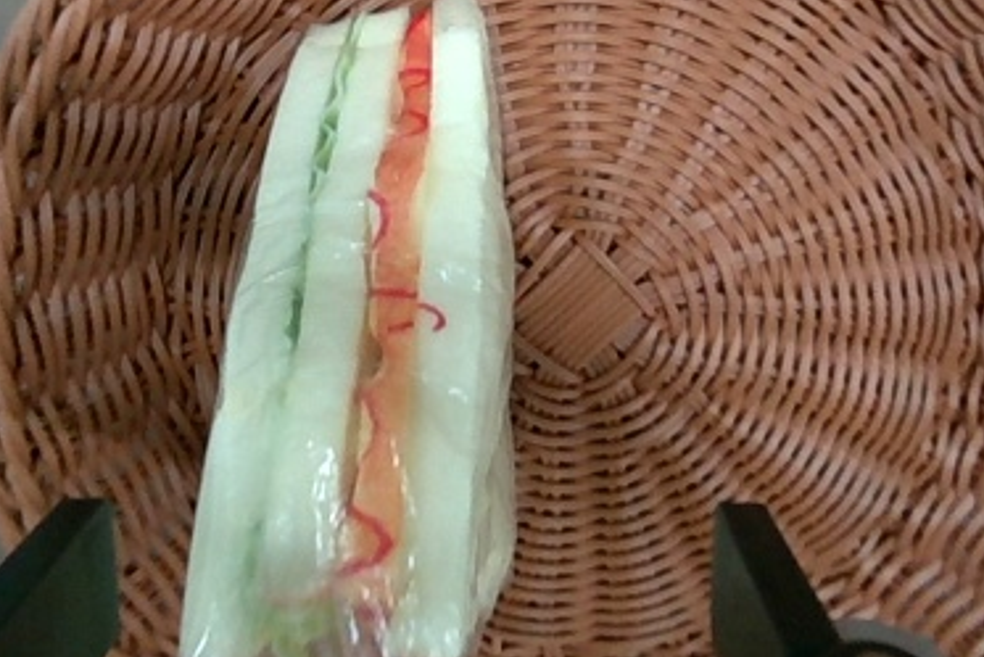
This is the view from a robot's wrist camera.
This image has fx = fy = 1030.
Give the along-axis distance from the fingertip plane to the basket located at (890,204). The basket located at (890,204): 10.8 cm.
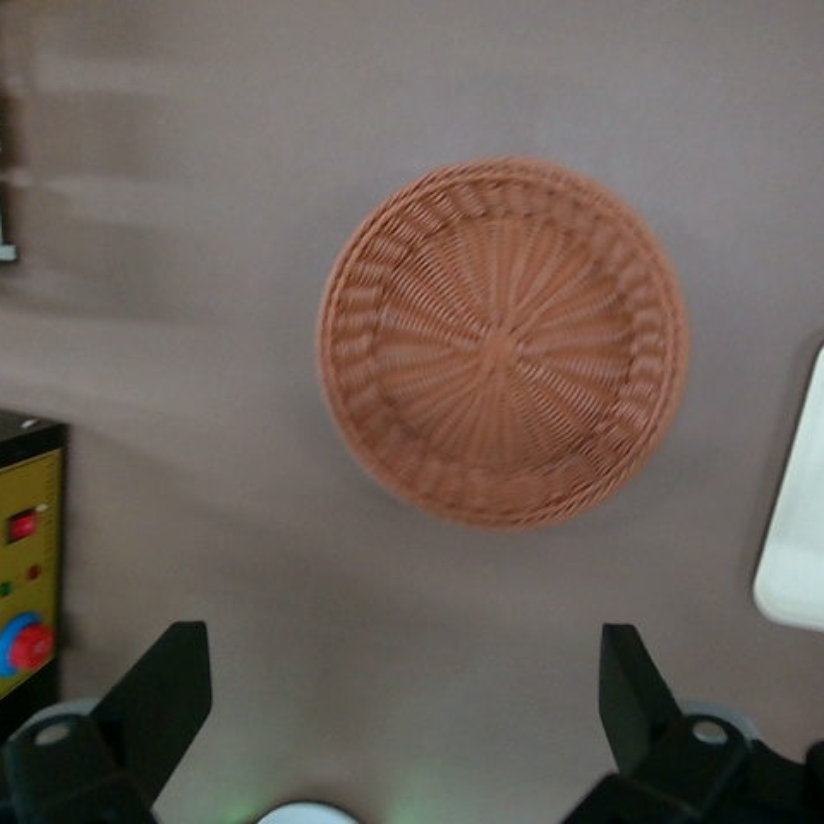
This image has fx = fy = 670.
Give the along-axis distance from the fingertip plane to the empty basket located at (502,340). The empty basket located at (502,340): 41.4 cm.
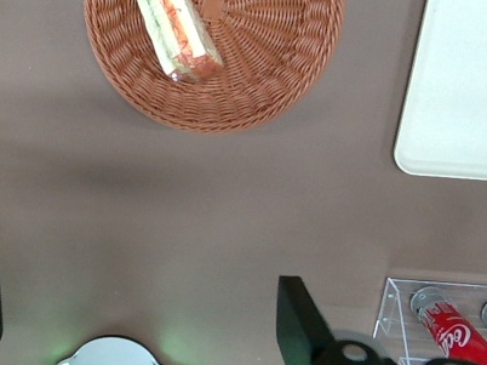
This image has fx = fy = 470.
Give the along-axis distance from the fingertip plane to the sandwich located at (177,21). The sandwich located at (177,21): 35.3 cm.
